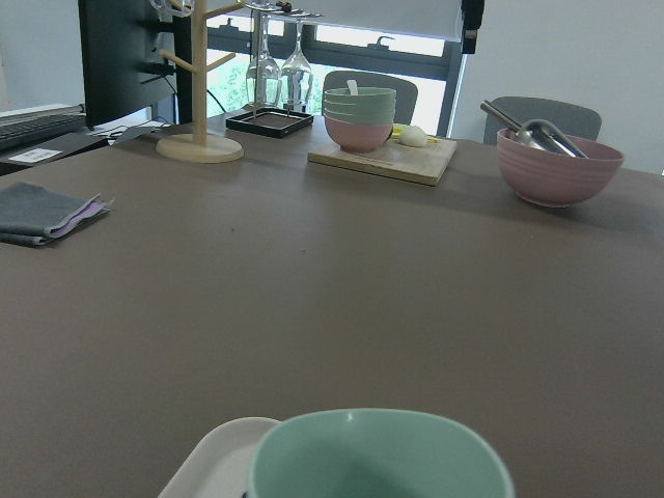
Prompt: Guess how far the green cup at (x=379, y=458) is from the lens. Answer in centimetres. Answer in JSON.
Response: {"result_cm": 18.5}

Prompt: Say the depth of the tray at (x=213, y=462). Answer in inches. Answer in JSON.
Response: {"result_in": 10.6}

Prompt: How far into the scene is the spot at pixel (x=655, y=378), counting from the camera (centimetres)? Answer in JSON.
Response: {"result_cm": 39.3}

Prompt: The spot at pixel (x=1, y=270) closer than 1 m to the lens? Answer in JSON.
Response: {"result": true}

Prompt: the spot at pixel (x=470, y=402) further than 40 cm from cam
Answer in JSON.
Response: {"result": false}

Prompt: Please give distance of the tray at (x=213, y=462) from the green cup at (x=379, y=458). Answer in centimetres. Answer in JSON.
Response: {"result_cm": 12.5}

